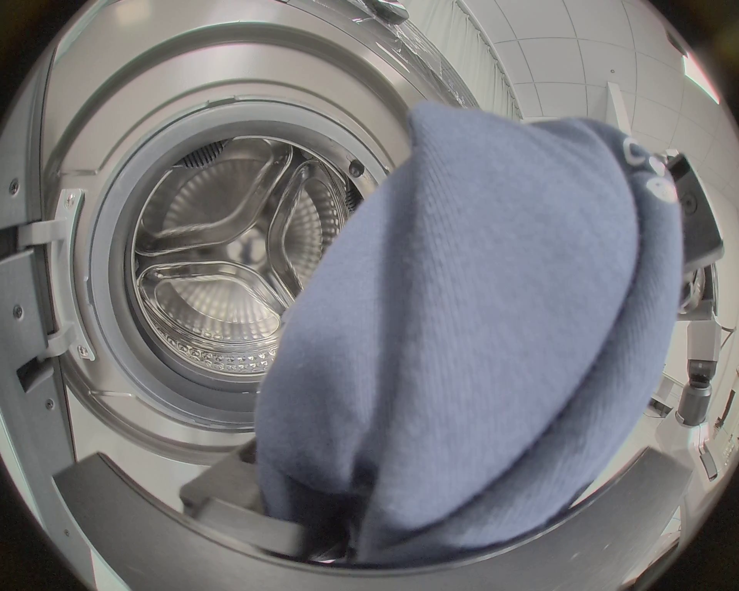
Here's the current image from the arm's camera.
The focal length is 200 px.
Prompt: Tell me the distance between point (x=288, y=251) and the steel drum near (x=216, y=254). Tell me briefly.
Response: The actual distance between point (x=288, y=251) and the steel drum near (x=216, y=254) is close to 157 mm.

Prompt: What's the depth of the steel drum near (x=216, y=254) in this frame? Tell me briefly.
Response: In this image, the depth of the steel drum near (x=216, y=254) is roughly 339 mm.

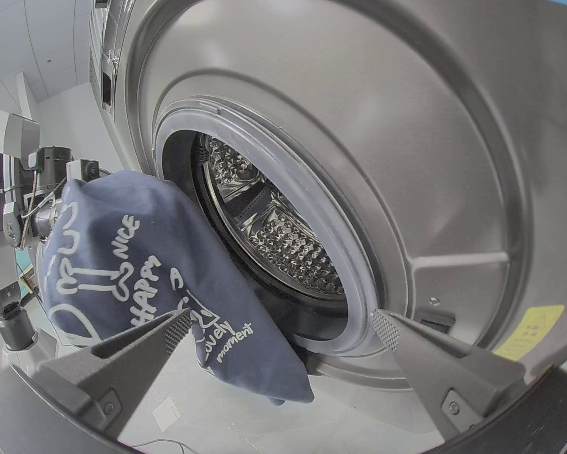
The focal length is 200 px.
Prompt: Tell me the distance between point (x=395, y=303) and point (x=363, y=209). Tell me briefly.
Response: The actual distance between point (x=395, y=303) and point (x=363, y=209) is close to 57 mm.

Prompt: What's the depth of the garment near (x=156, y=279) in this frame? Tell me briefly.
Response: In this image, the depth of the garment near (x=156, y=279) is roughly 135 mm.

